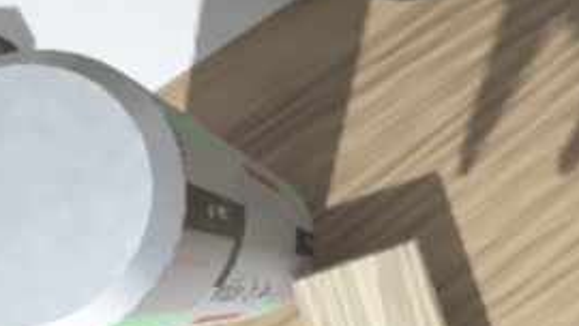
The distance from the camera to the can located at (80, 211) is 13 cm.
Of the spot at (498, 249) and the spot at (91, 1), the lower depth value goes to the spot at (498, 249).
The can located at (80, 211) and the spot at (498, 249) sit about 16 cm from each other.
